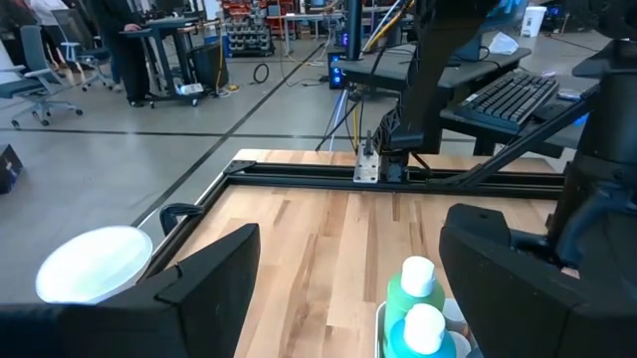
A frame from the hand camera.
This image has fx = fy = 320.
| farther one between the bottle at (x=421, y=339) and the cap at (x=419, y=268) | the cap |
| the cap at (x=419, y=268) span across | 2.6cm |
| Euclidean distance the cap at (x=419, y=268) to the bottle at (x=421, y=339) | 6.0cm |
